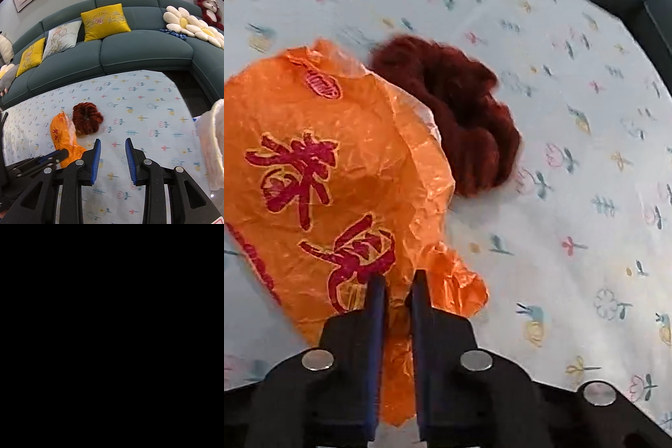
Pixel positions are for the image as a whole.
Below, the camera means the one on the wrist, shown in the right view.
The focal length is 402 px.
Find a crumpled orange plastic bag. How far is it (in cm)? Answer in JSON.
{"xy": [318, 173], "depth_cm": 13.5}
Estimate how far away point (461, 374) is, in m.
0.07
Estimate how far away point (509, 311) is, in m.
0.17
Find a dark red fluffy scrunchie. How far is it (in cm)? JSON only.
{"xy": [454, 114], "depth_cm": 18.3}
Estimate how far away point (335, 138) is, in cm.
13.7
